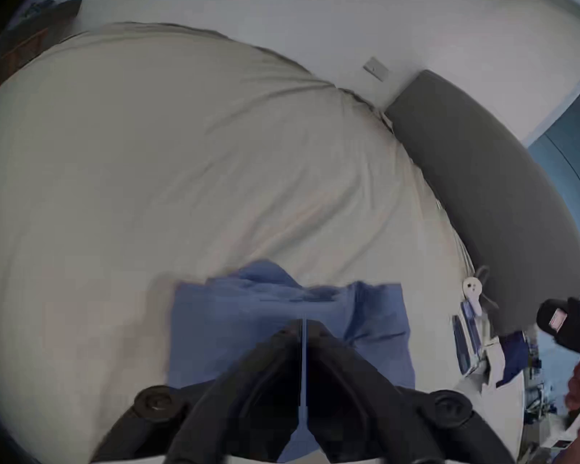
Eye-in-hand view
Of the surface at (197, 250) and the surface at (417, 343), is the latter farther from the camera?
a) No
b) Yes
-> b
What is the distance between the surface at (234, 183) and the surface at (201, 251), measured point to point?
a) 0.220 m
b) 0.100 m
c) 0.021 m
d) 0.046 m
-> b
Given the surface at (209, 111) and the surface at (450, 106), return the one closer to the camera.
a) the surface at (450, 106)
b) the surface at (209, 111)
-> b
